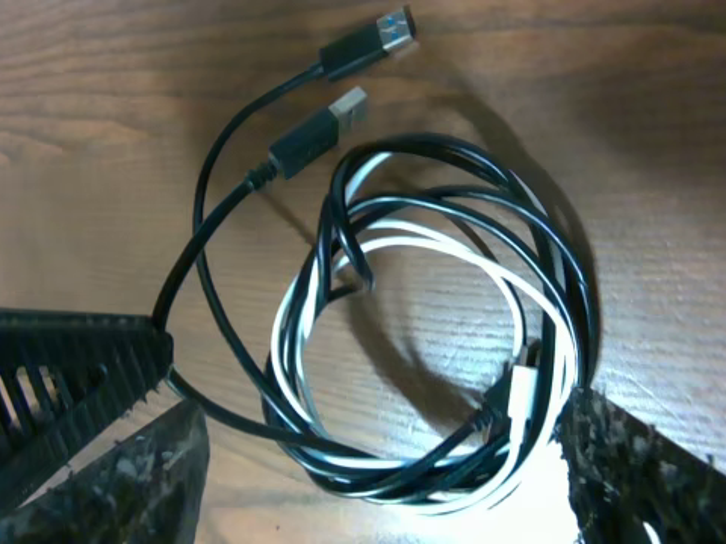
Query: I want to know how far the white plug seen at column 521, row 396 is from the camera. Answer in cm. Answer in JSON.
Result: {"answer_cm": 16.1}
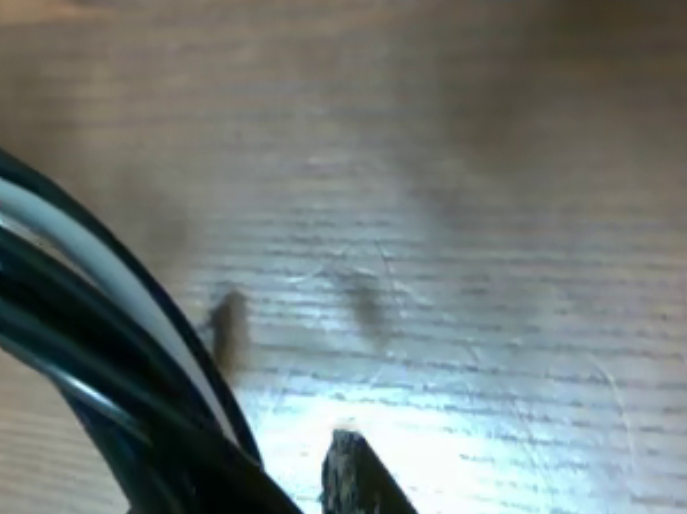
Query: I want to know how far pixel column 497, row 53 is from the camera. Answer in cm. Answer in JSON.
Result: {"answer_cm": 15.8}
